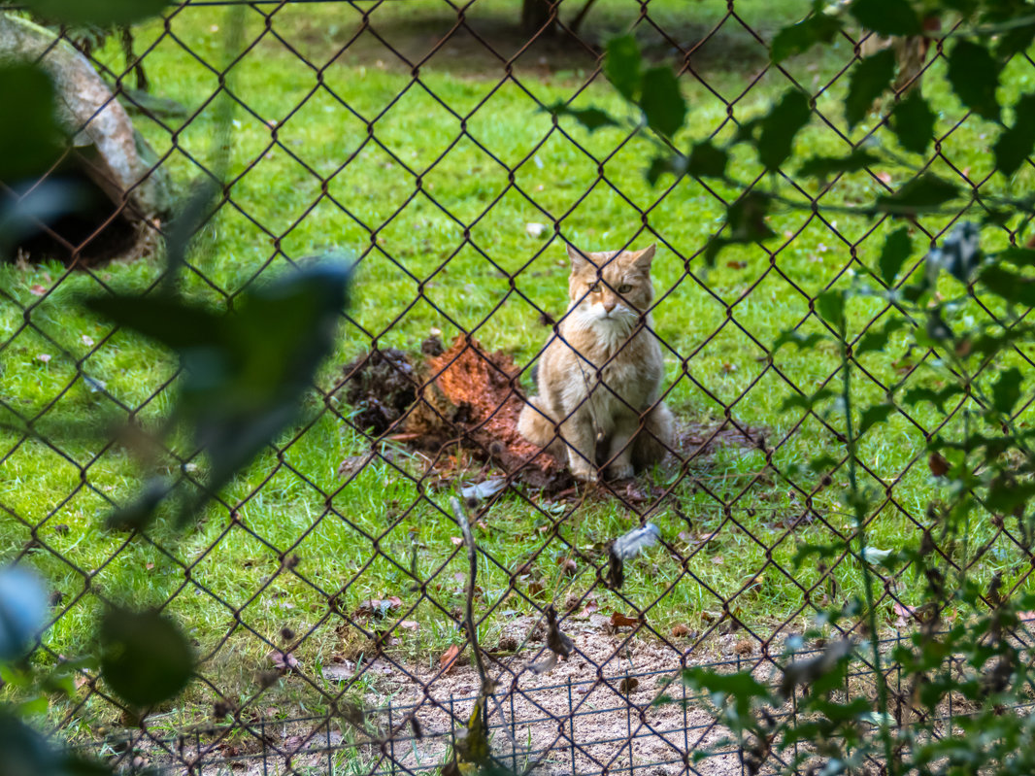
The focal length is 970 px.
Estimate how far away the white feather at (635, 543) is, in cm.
226.5
